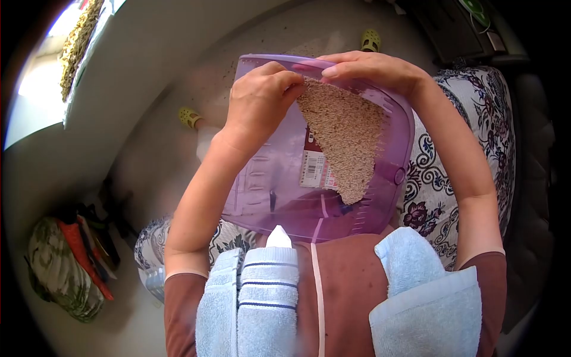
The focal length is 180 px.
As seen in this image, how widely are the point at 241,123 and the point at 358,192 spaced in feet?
0.740

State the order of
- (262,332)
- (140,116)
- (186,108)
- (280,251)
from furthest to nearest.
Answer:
(140,116), (186,108), (280,251), (262,332)

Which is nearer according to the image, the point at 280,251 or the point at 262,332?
the point at 262,332

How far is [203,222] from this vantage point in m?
0.230

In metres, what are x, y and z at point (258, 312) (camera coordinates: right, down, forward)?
(-0.020, 0.109, 0.133)

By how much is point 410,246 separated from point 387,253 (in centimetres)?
2.9

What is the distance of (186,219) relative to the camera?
21.9 centimetres

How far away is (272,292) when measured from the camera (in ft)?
0.491

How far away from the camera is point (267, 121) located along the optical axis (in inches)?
7.24

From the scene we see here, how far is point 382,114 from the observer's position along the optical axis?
22.2 cm

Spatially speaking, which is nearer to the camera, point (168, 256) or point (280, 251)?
point (280, 251)

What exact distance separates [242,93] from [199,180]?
0.117 m

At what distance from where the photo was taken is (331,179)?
29.9 cm

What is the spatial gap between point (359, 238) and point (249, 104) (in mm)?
193

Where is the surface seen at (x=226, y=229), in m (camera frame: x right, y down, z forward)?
(-0.175, 0.132, 0.560)

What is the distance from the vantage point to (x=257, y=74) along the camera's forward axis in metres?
0.166

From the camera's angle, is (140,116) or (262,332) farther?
(140,116)

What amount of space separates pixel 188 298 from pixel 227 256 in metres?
0.081

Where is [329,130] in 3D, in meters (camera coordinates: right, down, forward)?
(0.071, -0.087, 0.257)

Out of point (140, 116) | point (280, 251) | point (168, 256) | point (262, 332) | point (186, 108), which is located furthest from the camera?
point (140, 116)

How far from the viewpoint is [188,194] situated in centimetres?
21.9

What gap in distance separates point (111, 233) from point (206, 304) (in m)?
1.967

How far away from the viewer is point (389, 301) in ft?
0.373
